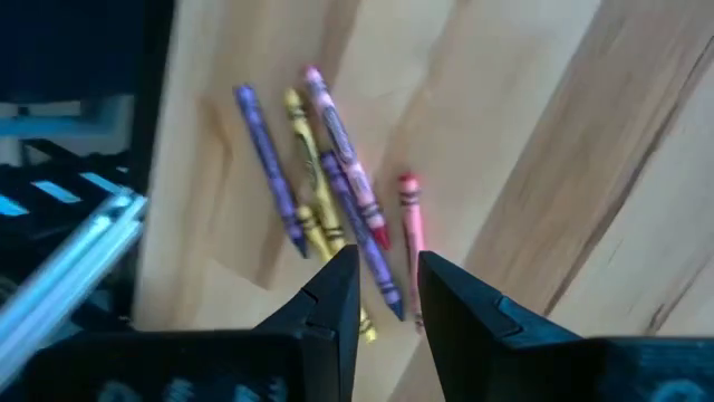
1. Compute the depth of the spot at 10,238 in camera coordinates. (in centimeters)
27.8 centimeters.
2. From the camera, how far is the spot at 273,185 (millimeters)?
184 millimeters.
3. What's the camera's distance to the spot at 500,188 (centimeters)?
15.5 centimeters.
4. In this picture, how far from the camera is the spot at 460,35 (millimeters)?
146 millimeters.
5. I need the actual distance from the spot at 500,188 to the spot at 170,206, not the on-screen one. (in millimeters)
187 millimeters.
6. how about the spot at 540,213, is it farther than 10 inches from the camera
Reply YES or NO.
NO.
